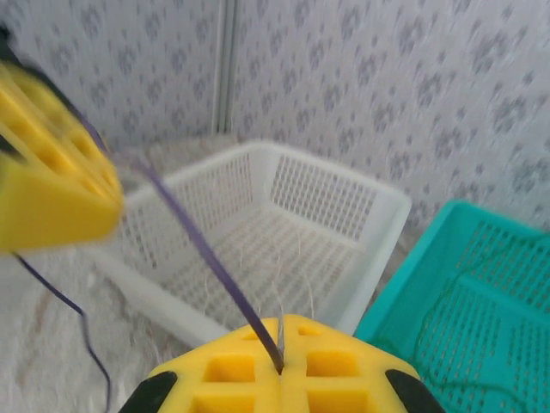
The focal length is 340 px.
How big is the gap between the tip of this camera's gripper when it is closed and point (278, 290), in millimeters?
327

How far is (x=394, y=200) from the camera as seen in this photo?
1.524 feet

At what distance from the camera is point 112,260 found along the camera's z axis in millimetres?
279

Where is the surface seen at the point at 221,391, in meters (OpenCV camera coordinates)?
(-0.010, 0.033, 0.059)

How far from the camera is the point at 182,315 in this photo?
0.245 meters

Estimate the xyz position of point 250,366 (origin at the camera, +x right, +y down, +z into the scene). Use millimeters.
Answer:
(-6, 34, 72)

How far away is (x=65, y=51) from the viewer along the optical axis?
0.589 metres

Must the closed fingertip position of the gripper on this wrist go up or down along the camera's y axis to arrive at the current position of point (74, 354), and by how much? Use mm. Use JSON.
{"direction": "down", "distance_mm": 104}

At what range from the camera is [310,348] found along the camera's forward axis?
0.238 feet

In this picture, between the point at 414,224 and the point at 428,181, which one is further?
the point at 414,224

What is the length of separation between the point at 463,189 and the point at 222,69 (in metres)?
0.600

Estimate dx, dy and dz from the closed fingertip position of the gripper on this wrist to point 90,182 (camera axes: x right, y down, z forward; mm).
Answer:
(-64, -44, 20)

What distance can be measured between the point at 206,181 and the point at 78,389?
0.865 ft

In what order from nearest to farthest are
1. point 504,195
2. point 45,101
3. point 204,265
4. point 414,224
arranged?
point 45,101, point 204,265, point 504,195, point 414,224

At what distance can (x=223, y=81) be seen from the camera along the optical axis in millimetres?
826

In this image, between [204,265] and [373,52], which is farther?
[373,52]

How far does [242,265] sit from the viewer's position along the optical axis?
44.1 centimetres

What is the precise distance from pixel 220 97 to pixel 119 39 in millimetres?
269

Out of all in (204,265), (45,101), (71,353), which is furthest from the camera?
(204,265)

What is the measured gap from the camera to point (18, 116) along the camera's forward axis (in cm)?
10.6

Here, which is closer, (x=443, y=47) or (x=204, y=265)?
(x=204, y=265)

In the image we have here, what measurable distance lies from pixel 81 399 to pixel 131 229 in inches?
6.27

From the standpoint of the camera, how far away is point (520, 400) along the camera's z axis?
340 mm

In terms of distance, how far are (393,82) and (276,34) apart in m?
0.287

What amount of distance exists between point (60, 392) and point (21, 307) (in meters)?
0.114

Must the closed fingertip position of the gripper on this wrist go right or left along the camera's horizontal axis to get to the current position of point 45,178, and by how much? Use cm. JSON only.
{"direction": "left", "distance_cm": 6.9}

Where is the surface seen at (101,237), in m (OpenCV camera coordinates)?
(-0.063, 0.011, 0.120)
